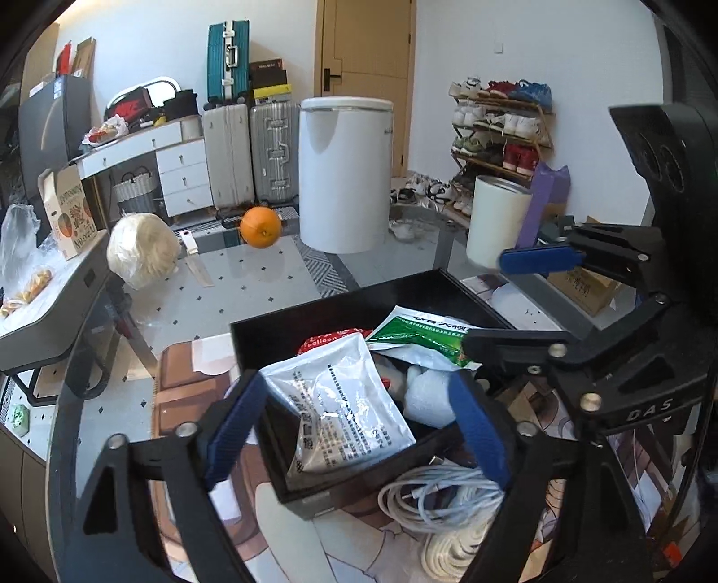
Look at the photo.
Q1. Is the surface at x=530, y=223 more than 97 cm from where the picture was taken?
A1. Yes

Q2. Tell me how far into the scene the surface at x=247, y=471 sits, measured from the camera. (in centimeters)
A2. Around 15.3 cm

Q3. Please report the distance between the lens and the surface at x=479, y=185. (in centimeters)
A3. Around 31.9 cm

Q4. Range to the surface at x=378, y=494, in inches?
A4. Around 5.8 in

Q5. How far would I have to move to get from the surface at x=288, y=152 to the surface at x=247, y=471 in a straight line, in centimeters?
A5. Around 184.8 cm

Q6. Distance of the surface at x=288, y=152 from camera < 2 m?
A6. Yes

